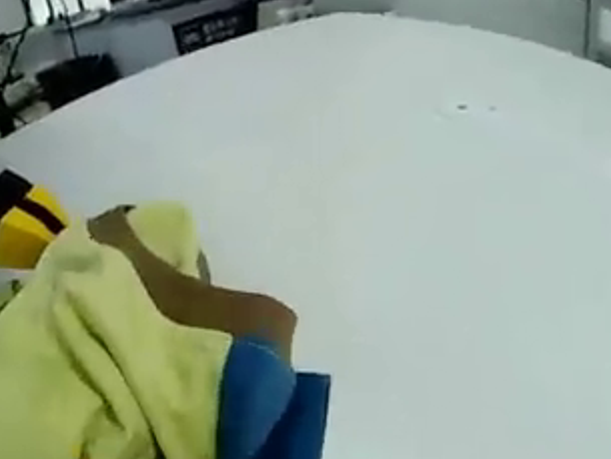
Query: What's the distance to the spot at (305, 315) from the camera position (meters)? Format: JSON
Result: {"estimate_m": 0.185}
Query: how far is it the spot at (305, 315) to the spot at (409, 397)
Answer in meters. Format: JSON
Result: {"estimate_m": 0.060}
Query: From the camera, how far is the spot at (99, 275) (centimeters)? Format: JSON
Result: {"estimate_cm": 12.7}
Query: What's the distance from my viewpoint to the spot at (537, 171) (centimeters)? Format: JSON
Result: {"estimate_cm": 29.3}
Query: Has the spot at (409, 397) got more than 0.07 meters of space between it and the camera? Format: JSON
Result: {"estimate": true}
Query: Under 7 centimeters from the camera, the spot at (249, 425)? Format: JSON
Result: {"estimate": false}
